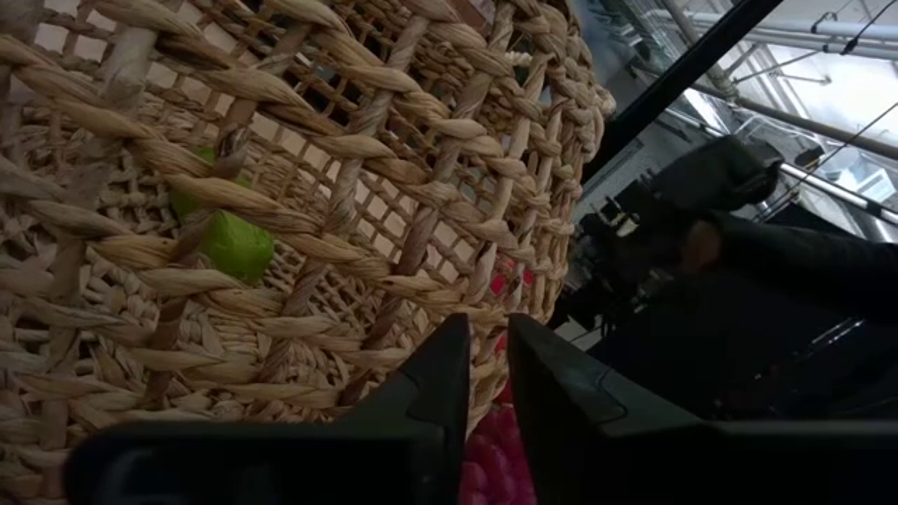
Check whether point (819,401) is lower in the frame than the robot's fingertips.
Yes

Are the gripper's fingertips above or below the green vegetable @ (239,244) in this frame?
Below

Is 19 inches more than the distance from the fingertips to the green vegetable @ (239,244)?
Yes

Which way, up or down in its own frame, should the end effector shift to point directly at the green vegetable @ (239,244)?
Down

